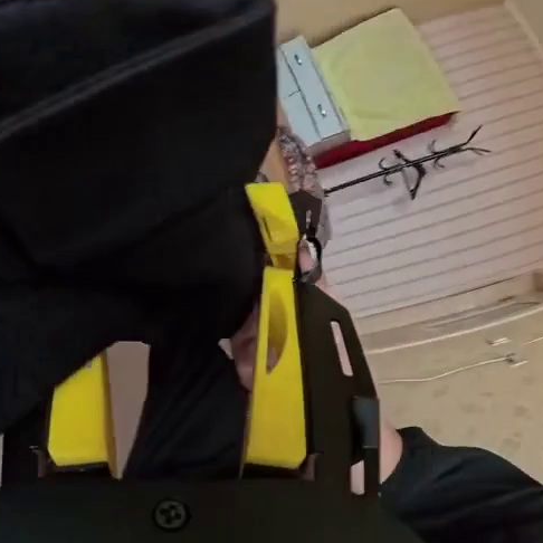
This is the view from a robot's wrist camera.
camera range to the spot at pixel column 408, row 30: 80 inches
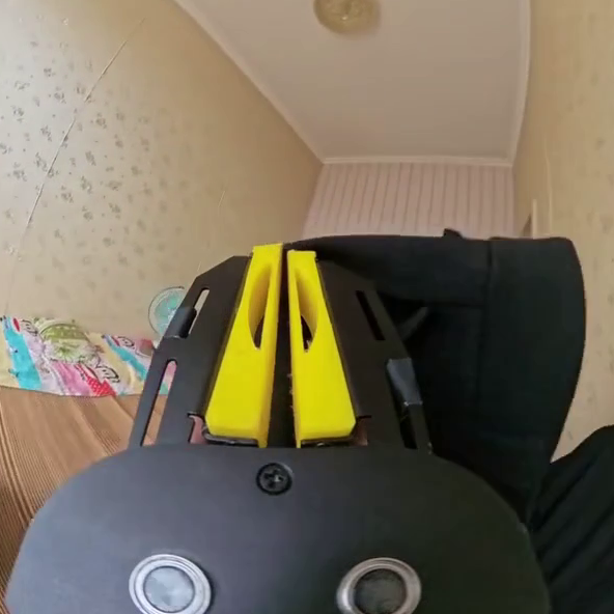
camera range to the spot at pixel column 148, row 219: 73 inches
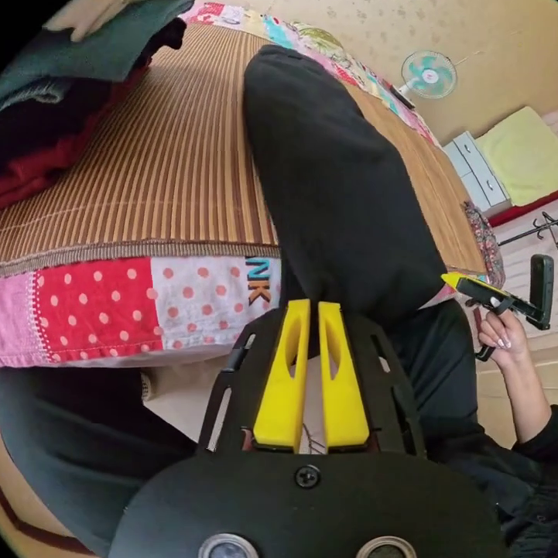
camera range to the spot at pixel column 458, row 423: 11 inches
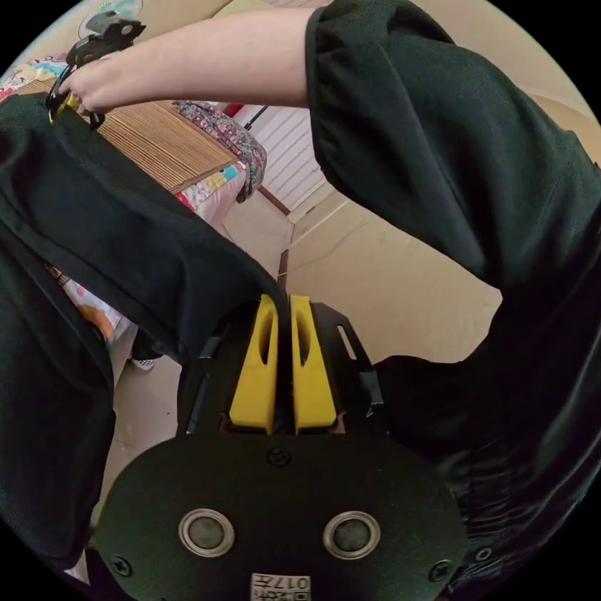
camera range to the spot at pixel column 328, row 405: 3 inches
